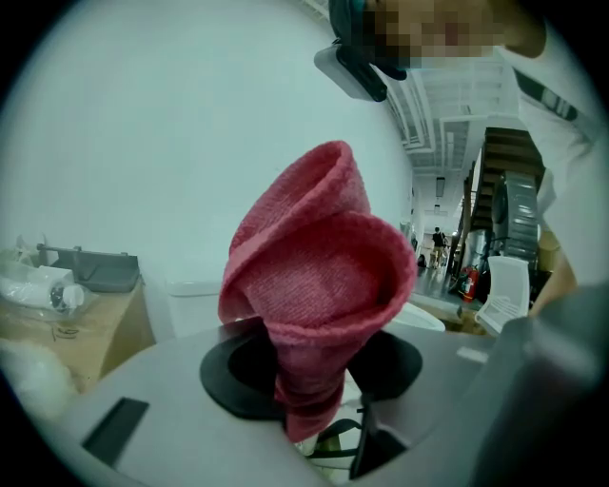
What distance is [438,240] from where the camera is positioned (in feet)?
13.303

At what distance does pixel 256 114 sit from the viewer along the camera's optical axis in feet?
1.360

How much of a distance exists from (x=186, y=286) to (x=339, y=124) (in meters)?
1.047

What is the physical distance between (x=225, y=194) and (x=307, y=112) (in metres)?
0.577

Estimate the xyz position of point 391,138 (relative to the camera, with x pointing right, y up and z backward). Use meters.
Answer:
(1.068, 1.303, -1.397)

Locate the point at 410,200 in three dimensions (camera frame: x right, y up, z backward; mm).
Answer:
(2008, 817, -2336)

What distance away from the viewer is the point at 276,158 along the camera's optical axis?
0.509 metres

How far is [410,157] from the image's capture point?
2.191 m

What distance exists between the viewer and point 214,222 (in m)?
0.401

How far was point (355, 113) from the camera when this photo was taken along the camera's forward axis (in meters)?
0.830

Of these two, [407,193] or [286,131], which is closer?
[286,131]

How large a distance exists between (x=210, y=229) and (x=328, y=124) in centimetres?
80.5

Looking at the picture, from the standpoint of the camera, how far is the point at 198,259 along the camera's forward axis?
380 millimetres

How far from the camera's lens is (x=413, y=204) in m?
2.641

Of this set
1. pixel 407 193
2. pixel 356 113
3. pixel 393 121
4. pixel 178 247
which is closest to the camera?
pixel 178 247

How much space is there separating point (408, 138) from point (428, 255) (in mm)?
4308

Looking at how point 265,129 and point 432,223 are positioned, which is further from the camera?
point 432,223
